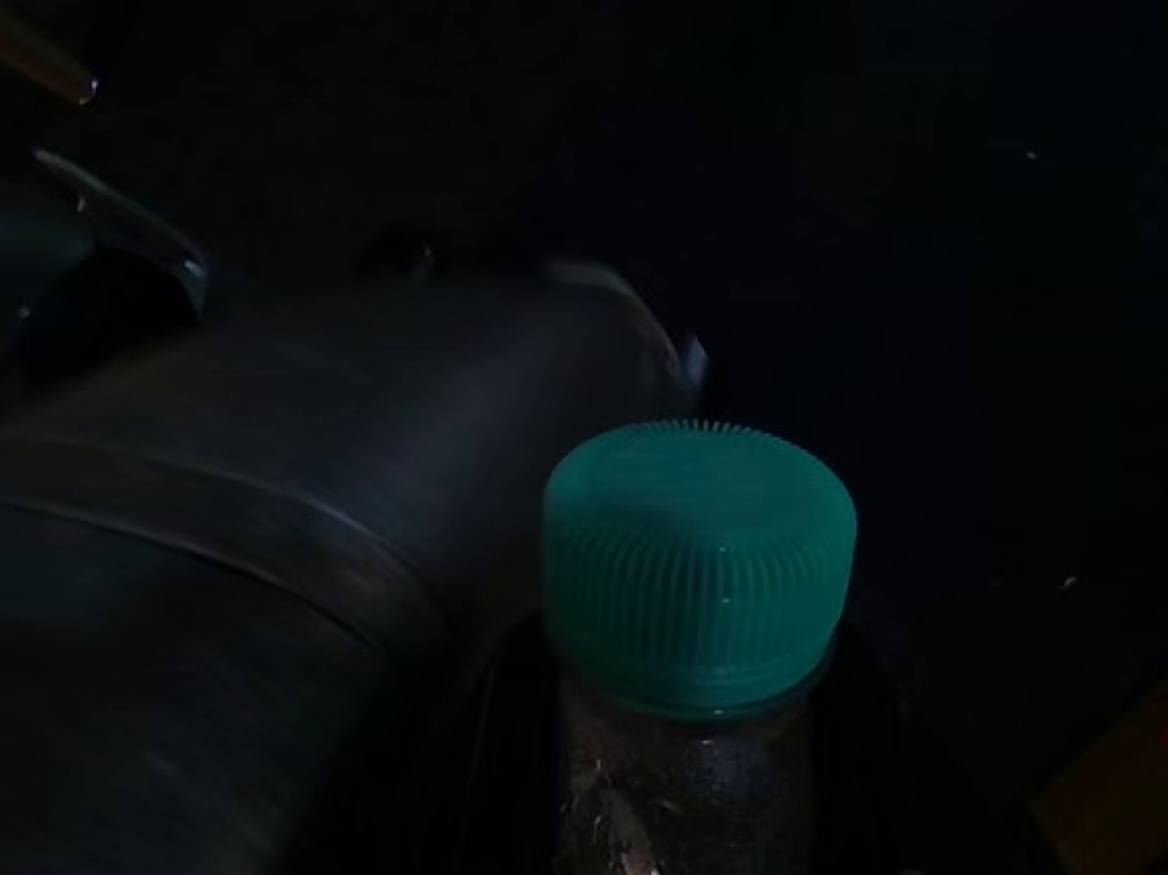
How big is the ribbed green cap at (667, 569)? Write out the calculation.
Physical size ≈ 2.9 cm
Opposite edges: (542, 557), (847, 588)
Apparent size = √((847 - 542)² + (588 - 557)²) = 307 px
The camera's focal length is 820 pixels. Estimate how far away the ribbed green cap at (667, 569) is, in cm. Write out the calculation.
Depth = focal length · physical size / apparent size = 820 · 2.9 / 307 = 7.7 cm
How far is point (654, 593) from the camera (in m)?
0.071
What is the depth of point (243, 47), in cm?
60.4
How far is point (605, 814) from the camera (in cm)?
8.3
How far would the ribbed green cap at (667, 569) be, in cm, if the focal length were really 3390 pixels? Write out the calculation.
Depth = focal length · physical size / apparent size = 3390 · 2.9 / 307 = 32.0 cm
